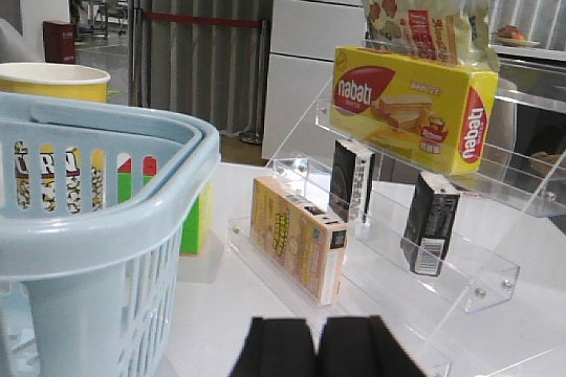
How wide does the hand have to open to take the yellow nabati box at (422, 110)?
Approximately 3.6 inches.
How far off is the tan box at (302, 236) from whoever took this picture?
Approximately 19.9 inches.
